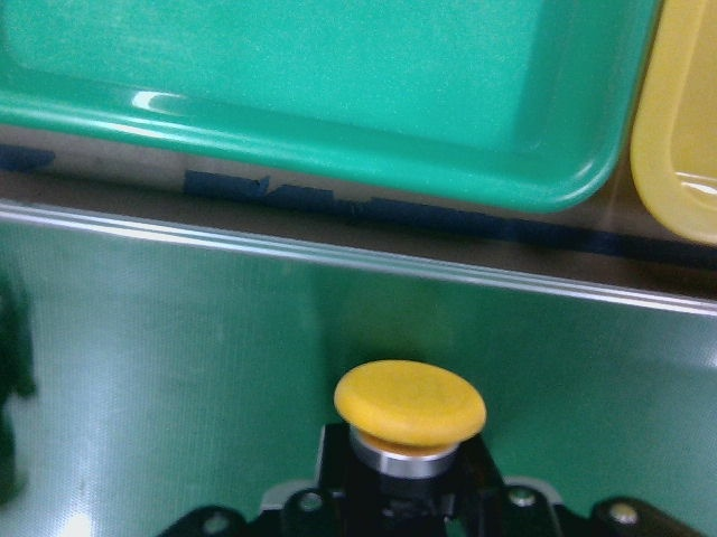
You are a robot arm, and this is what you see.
[request] Find the true width of the yellow button.
[reply] approximately 0.040 meters
[request] How far does the yellow button lie from the point of view of this shot?
[reply] approximately 0.135 meters
